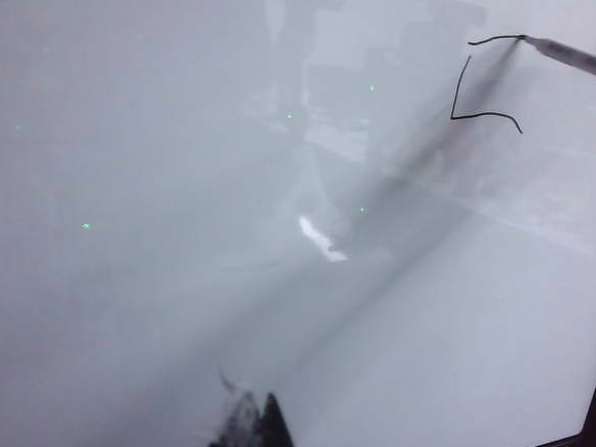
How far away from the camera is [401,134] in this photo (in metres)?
0.410

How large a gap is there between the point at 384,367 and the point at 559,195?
266 millimetres

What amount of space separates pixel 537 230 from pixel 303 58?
33.5 centimetres

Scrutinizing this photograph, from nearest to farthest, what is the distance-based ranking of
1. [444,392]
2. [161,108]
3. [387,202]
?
[161,108] → [387,202] → [444,392]

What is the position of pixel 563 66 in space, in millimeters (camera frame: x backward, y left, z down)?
(-448, -255, -151)

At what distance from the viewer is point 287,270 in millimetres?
420

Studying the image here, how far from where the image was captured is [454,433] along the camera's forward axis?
1.932 ft

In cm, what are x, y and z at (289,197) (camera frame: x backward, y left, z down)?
(-38.8, 0.7, -2.1)

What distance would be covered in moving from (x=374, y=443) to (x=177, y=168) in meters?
0.406

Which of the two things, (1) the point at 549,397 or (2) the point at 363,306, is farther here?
(1) the point at 549,397

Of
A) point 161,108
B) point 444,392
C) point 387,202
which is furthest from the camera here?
point 444,392

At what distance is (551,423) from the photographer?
2.141 ft

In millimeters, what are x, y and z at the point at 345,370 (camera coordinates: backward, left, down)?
(-497, -51, 157)

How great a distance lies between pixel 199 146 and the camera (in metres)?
0.338

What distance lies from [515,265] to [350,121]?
10.86 inches

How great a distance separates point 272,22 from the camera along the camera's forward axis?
32.8 centimetres

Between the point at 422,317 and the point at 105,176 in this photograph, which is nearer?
the point at 105,176

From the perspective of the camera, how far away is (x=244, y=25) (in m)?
0.319

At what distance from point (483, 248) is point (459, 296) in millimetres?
60

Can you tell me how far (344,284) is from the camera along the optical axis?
0.454 m

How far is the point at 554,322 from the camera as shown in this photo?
57.8 cm

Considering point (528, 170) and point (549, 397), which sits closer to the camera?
point (528, 170)

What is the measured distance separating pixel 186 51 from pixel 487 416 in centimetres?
56.2
